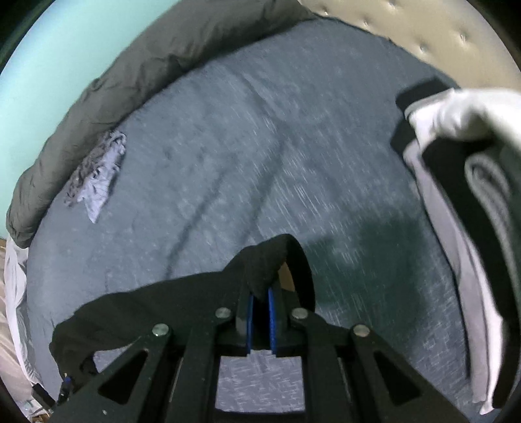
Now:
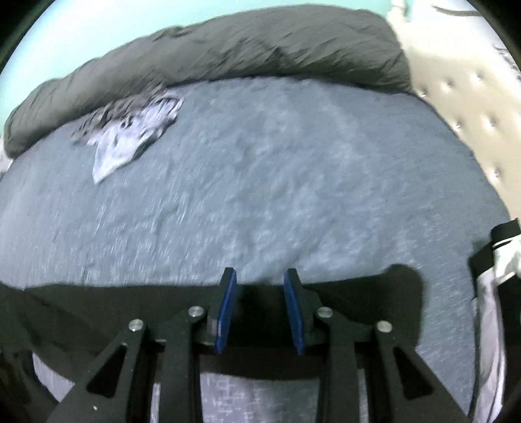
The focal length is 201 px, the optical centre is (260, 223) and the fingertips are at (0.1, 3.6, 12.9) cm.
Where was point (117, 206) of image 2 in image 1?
[110, 228]
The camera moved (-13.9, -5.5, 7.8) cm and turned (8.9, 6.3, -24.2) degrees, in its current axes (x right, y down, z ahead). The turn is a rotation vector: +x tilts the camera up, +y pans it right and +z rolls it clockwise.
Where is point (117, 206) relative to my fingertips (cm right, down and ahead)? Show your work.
Same point in image 1: (110, 228)
Lens distortion: too large to triangulate
Depth by eye ≈ 23.6 cm
Right of the camera ≈ -20.7 cm
Down from the camera ≈ -2.6 cm
From the fingertips = (right, down, depth) - fingertips = (-20.7, -2.6, 23.6) - (0.1, 3.6, 12.9) = (-20.8, -6.2, 10.7) cm
Between the fingers? no
